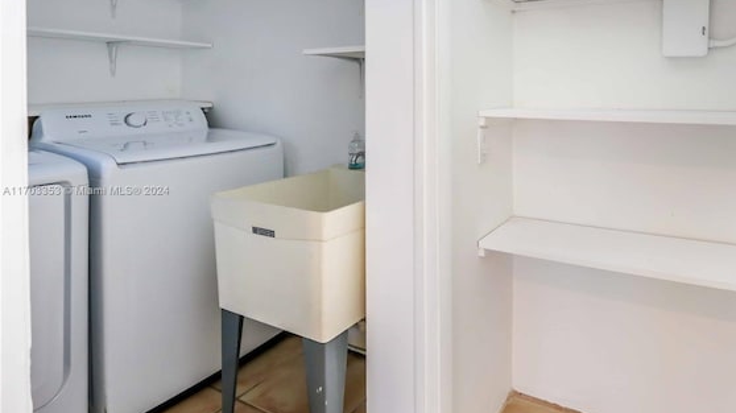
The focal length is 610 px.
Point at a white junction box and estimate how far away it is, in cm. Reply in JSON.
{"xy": [686, 24], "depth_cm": 163.3}
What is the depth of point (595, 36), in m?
1.79
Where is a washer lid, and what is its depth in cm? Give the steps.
Pixel: (172, 145)
Opposite edges: (61, 143), (277, 140)
Size in pixels = sqrt((277 - 61)^2 + (143 - 140)^2) = 216 px
Actual size ≈ 75.0 cm
Distance from the camera = focal length * actual size / size in pixels = 610 * 75.0 / 216 = 211.8 cm
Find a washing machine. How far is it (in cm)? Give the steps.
Pixel: (153, 243)
Opposite edges: (151, 409), (156, 103)
Size in pixels = sqrt((156 - 151)^2 + (409 - 103)^2) = 306 px
Actual size ≈ 99.1 cm
Distance from the camera = focal length * actual size / size in pixels = 610 * 99.1 / 306 = 197.6 cm
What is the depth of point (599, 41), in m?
1.79
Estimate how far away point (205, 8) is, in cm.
268.8
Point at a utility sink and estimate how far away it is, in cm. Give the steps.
Pixel: (294, 252)
Opposite edges: (286, 178), (304, 337)
Size in pixels = sqrt((304 - 286)^2 + (337 - 178)^2) = 160 px
Actual size ≈ 42.3 cm
Distance from the camera = focal length * actual size / size in pixels = 610 * 42.3 / 160 = 161.3 cm
